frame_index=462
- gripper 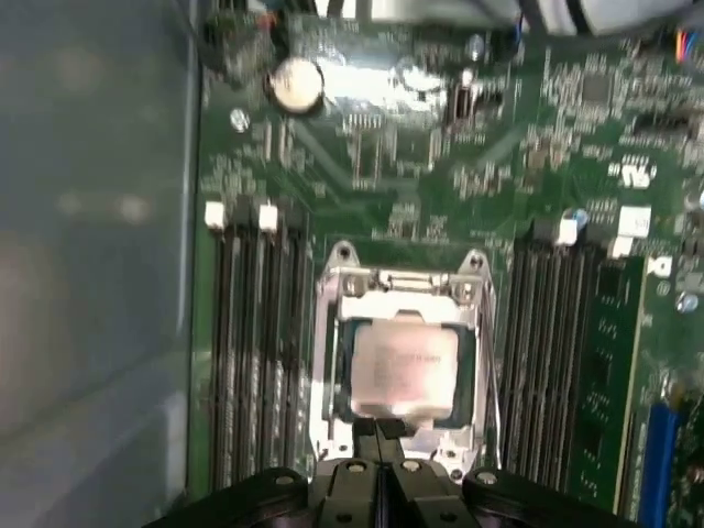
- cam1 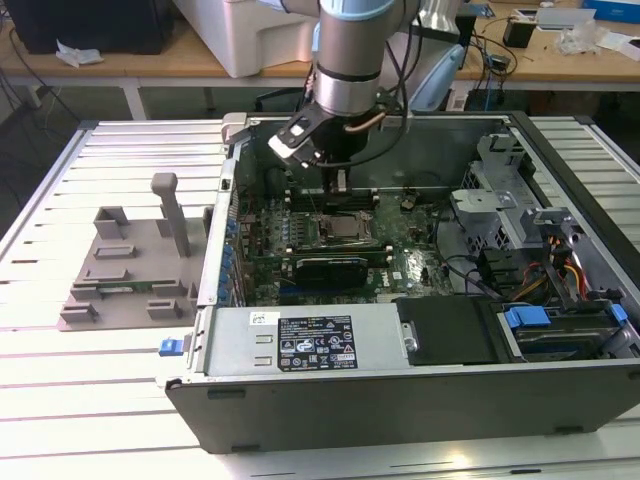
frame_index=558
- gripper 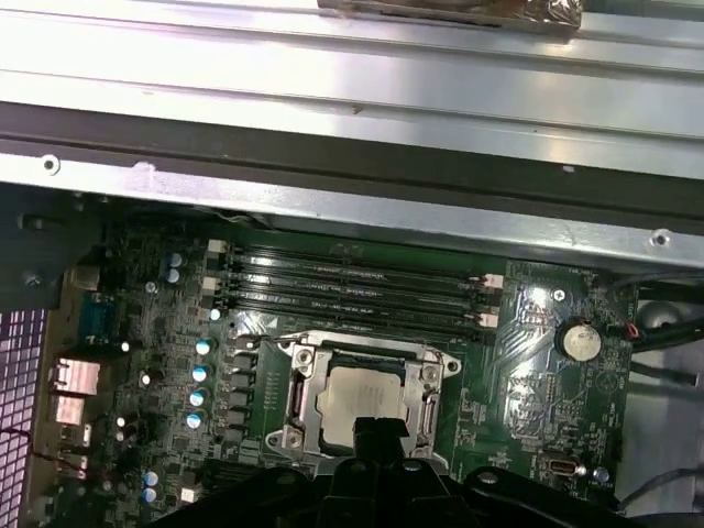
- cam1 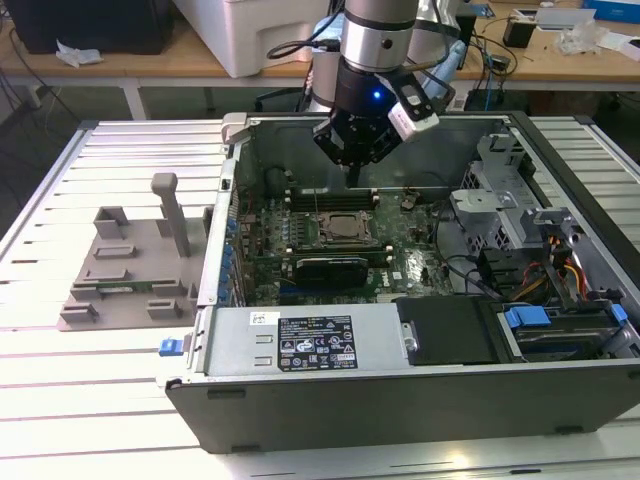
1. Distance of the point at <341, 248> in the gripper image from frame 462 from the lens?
185 mm or so.
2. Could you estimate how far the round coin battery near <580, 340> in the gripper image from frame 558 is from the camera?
About 235 mm from the camera.
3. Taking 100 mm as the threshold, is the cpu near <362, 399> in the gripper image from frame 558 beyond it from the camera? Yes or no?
yes
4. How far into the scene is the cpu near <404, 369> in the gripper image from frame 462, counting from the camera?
It's roughly 182 mm from the lens.
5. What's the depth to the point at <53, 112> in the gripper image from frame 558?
Looks like 102 mm.
